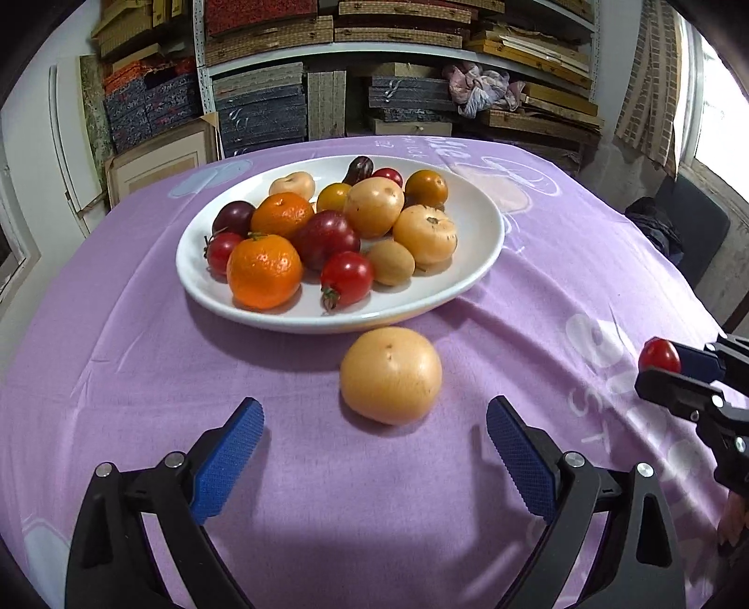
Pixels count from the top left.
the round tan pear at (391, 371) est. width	4.4 cm
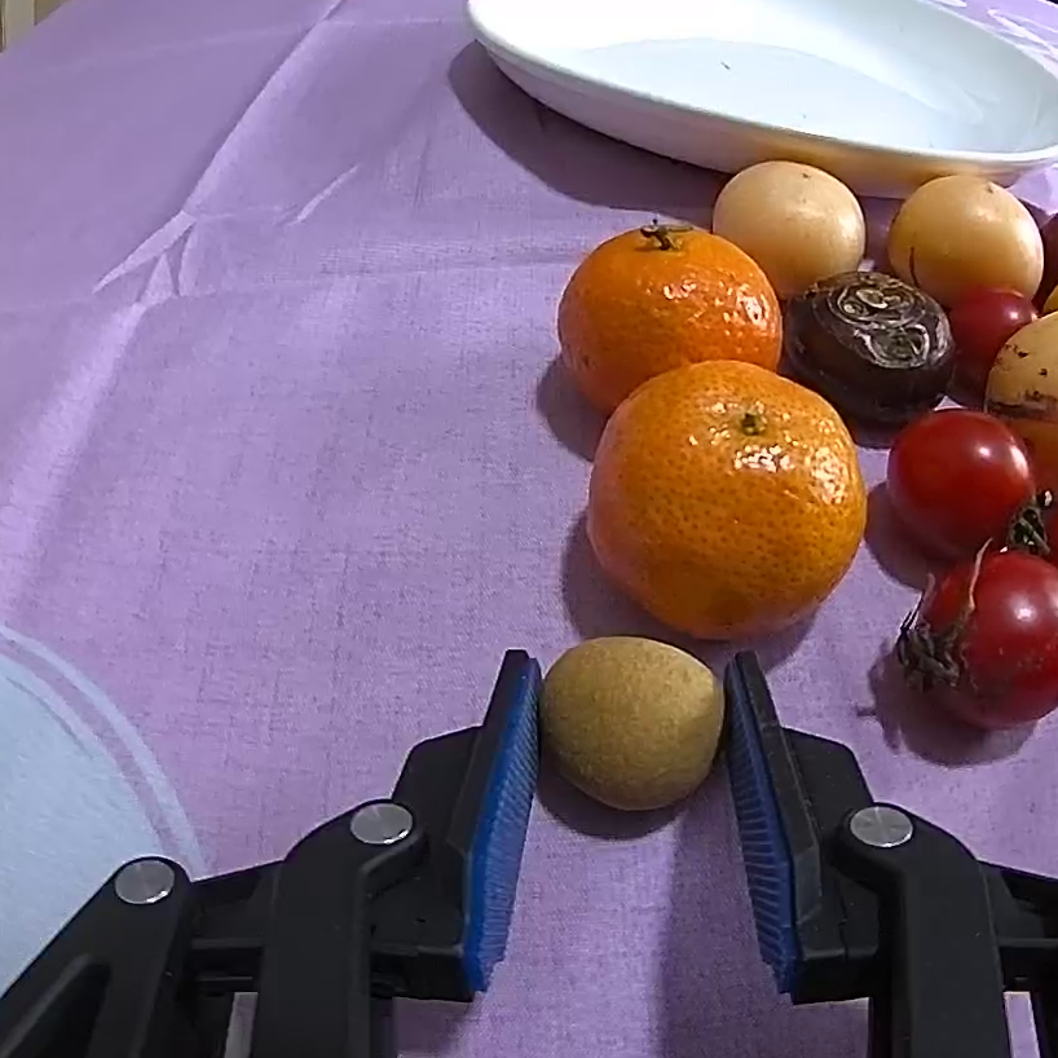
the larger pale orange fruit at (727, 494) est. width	4.4 cm
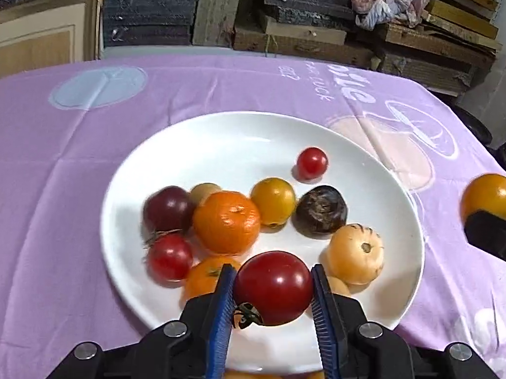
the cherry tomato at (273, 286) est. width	2.9 cm
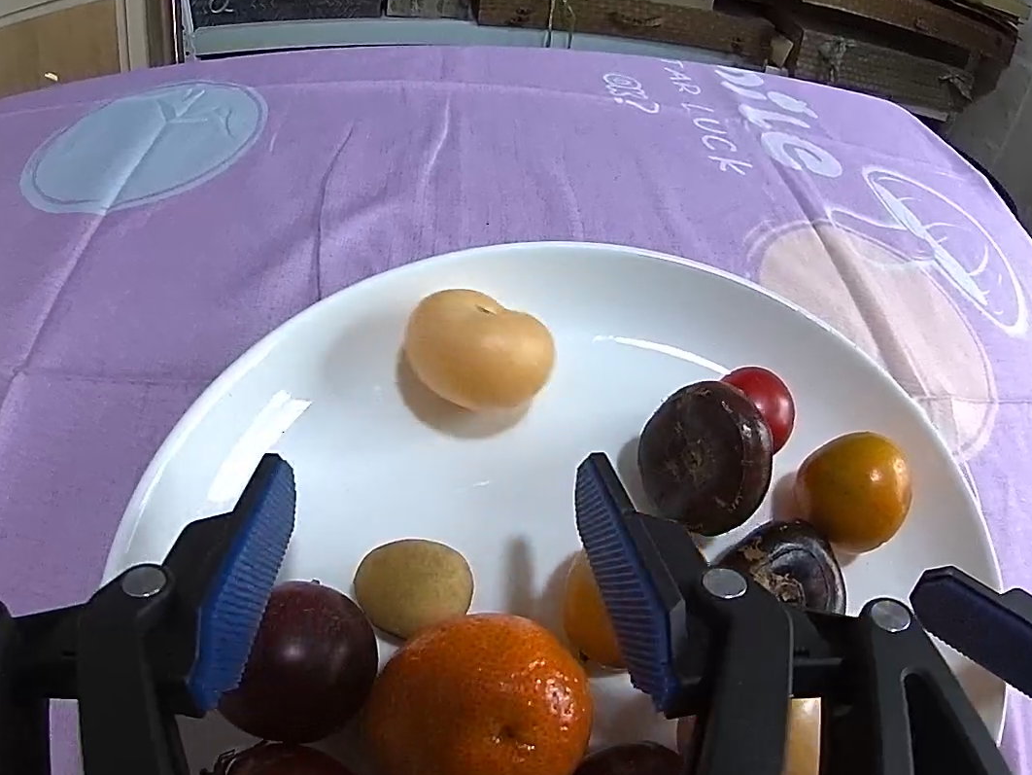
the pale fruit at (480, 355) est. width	4.4 cm
